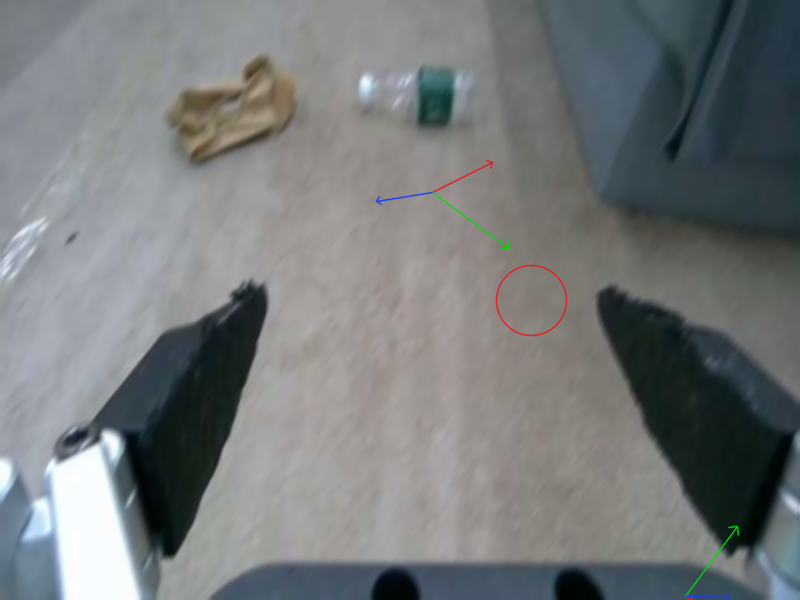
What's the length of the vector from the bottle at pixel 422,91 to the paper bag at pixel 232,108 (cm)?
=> about 26.9 cm
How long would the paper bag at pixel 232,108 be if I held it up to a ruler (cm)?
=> about 16.8 cm
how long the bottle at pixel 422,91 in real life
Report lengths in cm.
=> about 17.6 cm
